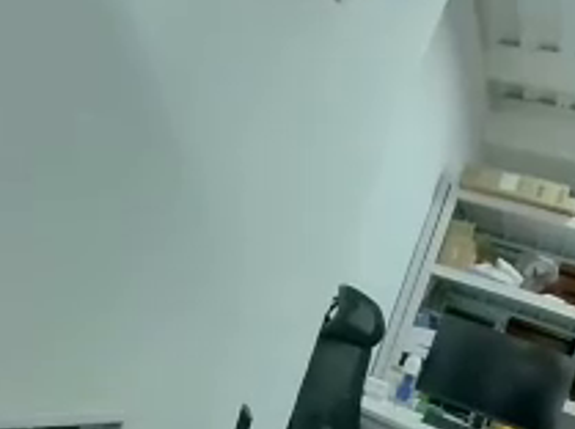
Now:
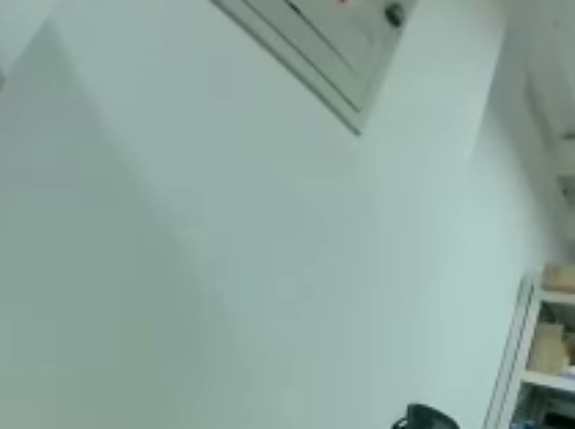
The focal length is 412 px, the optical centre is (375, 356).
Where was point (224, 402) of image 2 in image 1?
[188, 269]
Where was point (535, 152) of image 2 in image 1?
[473, 51]
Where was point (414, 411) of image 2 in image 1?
[344, 292]
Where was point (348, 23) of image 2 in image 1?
out of view
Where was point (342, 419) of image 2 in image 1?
[290, 293]
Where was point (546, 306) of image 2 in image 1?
[460, 204]
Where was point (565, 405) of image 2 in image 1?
[463, 300]
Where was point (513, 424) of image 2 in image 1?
[420, 313]
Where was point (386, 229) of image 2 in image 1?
[347, 104]
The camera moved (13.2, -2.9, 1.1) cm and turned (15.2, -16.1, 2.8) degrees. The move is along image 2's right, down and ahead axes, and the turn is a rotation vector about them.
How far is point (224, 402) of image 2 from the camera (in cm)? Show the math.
Match in image 1: (188, 269)
Lens distortion: too large to triangulate
Depth ≈ 62.8 cm
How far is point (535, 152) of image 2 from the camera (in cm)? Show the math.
Match in image 1: (473, 51)
Lens distortion: too large to triangulate
Depth ≈ 200.4 cm
